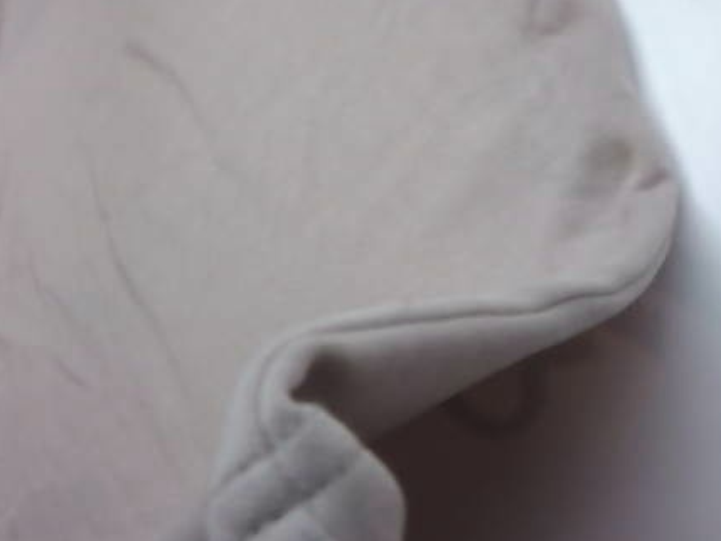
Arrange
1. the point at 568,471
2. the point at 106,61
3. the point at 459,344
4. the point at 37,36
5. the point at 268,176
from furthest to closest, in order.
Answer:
the point at 37,36
the point at 106,61
the point at 268,176
the point at 568,471
the point at 459,344

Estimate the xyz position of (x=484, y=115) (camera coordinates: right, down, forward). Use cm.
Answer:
(3.7, -4.7, 22.8)

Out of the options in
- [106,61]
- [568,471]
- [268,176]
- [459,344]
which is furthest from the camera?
[106,61]

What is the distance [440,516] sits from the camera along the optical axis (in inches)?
8.72

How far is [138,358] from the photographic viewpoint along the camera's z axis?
0.367 metres

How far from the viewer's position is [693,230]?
17.6 centimetres

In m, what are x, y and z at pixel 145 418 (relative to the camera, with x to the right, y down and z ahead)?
(-0.096, 0.066, 0.355)

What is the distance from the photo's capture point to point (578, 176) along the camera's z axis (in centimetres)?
20.1

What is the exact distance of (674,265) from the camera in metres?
0.178

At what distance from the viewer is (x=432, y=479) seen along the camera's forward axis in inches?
8.88

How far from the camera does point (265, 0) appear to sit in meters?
0.325

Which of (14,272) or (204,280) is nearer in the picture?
(204,280)

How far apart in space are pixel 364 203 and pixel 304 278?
0.131 feet

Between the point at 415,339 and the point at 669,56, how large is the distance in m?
0.099

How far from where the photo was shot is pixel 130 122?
405 millimetres

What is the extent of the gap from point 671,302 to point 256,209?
7.04 inches

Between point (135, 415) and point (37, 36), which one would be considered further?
point (37, 36)

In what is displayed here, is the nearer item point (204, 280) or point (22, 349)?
point (204, 280)

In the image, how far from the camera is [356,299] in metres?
0.261

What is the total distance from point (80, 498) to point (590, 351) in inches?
11.54

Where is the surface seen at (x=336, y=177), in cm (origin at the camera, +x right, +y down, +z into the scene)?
(-0.9, -3.4, 27.6)

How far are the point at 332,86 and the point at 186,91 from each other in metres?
0.110

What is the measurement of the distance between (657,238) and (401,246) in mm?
90
